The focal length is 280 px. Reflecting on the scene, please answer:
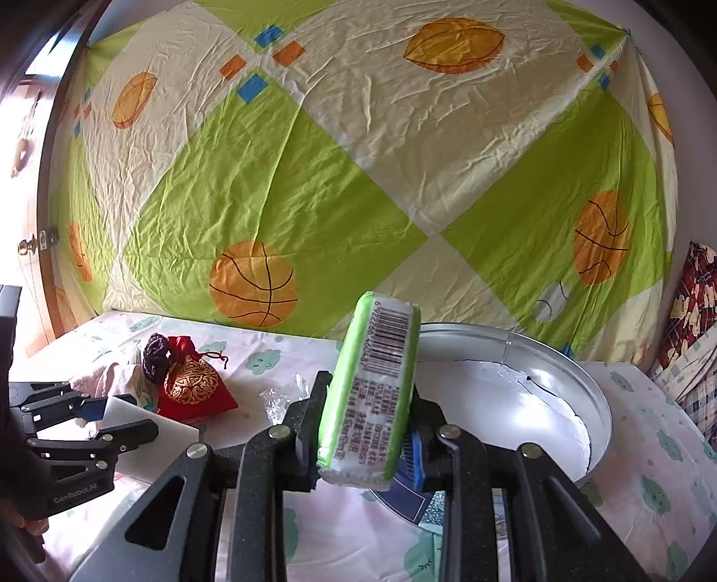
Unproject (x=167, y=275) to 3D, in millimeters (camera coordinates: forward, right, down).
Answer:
(385, -333, -57)

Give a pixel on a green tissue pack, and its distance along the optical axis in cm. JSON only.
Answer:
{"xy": [372, 385], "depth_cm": 8.6}

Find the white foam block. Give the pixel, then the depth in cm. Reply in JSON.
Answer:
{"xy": [169, 442], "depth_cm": 15.2}

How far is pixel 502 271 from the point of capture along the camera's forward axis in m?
0.36

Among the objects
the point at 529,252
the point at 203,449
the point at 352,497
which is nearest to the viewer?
the point at 203,449

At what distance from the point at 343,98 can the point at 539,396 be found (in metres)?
0.45

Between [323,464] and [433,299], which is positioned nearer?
[323,464]

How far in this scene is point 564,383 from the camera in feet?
0.88

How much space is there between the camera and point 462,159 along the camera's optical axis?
11.62 inches

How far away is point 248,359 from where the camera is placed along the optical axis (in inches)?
14.34

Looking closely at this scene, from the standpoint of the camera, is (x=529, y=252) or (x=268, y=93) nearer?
(x=268, y=93)

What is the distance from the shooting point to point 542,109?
0.25 metres

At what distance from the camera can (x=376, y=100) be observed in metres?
0.27

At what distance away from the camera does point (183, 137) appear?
29.5 centimetres

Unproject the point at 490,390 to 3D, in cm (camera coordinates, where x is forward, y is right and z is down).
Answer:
(31.2, 16.4, 10.4)

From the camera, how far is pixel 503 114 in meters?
0.26

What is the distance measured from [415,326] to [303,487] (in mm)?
68

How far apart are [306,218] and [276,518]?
1.089 ft

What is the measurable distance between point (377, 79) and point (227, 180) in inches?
9.55
